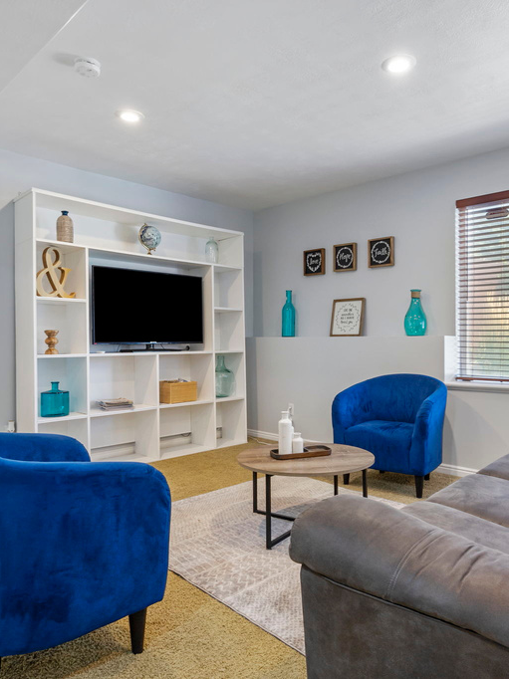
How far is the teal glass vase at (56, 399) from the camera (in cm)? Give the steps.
Opposite edges: (54, 381), (54, 417)
Real span ≈ 27.3 cm
Span in pixels = 417 - 381 = 36 px
Focal length ≈ 510 px
Distance = focal length * real span / span in pixels = 510 * 27.3 / 36 = 386.8 cm
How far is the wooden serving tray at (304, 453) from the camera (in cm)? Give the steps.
Opposite edges: (269, 455), (331, 449)
Real span ≈ 34.6 cm
Span in pixels = sqrt((331 - 269)^2 + (455 - 449)^2) = 62 px
Distance = focal length * real span / span in pixels = 510 * 34.6 / 62 = 284.6 cm
